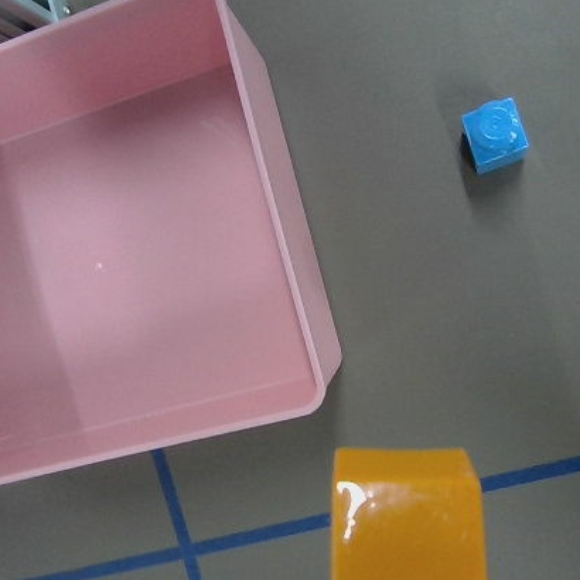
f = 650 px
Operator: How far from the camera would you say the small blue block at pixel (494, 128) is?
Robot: About 36.3 centimetres.
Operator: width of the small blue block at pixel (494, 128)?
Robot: roughly 3.1 centimetres
